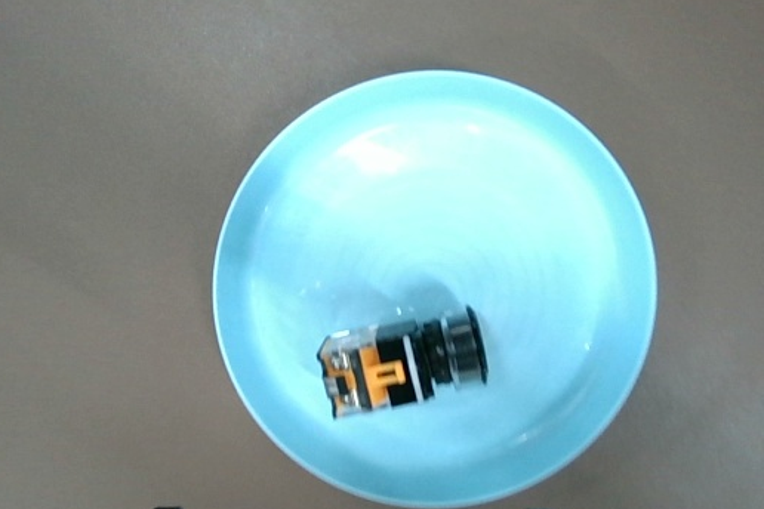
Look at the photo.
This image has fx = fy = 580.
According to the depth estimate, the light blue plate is 247 millimetres from the camera.
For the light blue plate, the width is 185 millimetres.
